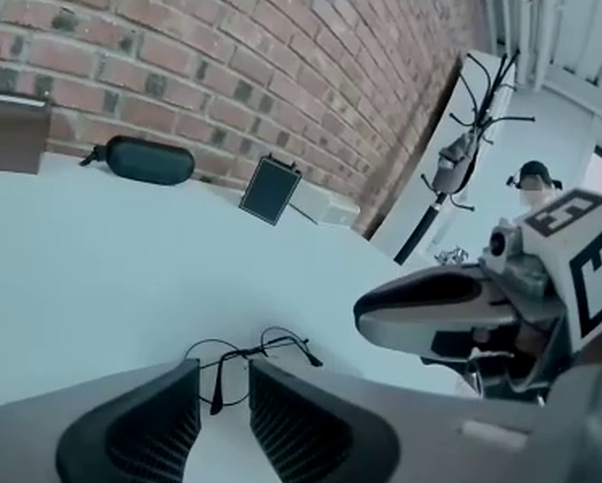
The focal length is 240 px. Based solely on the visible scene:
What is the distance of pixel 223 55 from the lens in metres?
0.410

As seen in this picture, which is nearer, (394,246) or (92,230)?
(92,230)

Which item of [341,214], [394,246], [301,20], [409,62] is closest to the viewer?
[301,20]

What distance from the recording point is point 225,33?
383mm

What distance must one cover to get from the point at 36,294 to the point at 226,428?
168mm

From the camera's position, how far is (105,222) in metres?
0.218

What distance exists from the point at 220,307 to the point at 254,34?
1.799 feet

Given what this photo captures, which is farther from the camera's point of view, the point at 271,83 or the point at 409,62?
the point at 409,62

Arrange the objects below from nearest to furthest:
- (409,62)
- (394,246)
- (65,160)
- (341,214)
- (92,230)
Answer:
(92,230) → (65,160) → (341,214) → (409,62) → (394,246)

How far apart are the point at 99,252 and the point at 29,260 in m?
0.066

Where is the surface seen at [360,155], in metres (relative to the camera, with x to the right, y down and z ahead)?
(0.253, -0.346, 1.002)

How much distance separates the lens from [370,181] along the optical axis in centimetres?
120.0

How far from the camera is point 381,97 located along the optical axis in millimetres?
880

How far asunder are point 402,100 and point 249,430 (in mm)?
1235

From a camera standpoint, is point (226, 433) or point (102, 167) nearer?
point (226, 433)

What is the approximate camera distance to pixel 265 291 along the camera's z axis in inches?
11.35

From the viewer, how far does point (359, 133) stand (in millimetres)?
903

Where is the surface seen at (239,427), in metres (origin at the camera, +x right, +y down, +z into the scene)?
(-0.034, 0.125, 0.137)

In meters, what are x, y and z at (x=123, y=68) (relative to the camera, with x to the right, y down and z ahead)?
(-0.284, -0.308, 0.291)

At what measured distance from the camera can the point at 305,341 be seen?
0.253 m

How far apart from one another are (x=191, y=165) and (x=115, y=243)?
250 millimetres

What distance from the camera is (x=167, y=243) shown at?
25.7 cm

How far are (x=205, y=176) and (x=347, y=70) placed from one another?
54.4 cm
